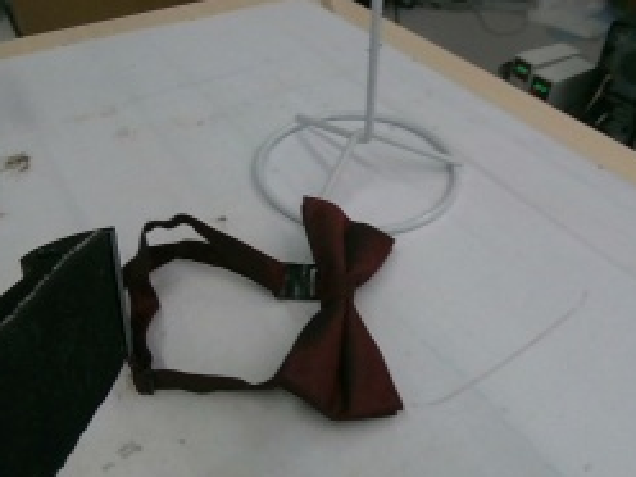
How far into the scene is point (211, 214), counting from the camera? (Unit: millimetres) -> 338 mm
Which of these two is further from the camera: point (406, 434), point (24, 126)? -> Point (24, 126)
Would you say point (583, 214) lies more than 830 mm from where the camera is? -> No
